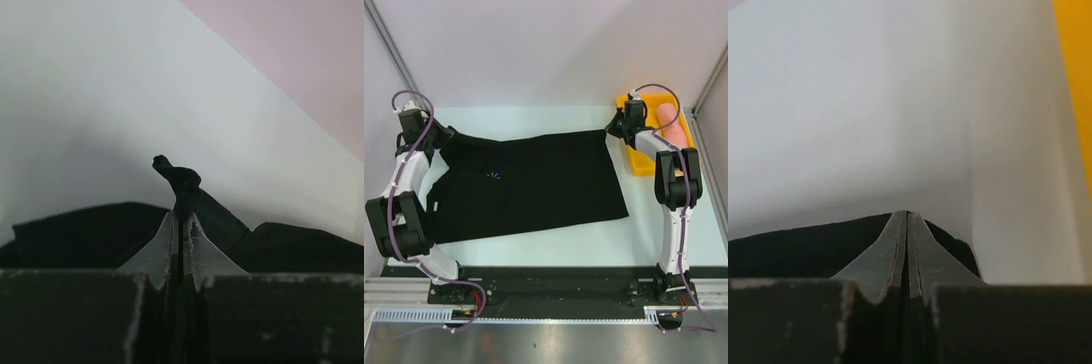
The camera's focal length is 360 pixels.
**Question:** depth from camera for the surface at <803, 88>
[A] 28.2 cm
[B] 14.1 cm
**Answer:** A

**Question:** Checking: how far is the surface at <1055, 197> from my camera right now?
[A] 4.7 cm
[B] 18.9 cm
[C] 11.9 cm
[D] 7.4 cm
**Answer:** B

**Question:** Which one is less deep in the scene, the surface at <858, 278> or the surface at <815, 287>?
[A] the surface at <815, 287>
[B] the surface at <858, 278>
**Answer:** A

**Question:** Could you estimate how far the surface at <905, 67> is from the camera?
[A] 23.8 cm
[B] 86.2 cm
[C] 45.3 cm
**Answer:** A

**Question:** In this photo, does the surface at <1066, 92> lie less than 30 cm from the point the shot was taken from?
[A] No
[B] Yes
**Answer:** B

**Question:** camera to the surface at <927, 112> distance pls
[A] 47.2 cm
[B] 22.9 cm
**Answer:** B

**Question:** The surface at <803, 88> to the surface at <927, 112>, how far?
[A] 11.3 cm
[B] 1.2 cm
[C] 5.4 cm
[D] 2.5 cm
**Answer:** A

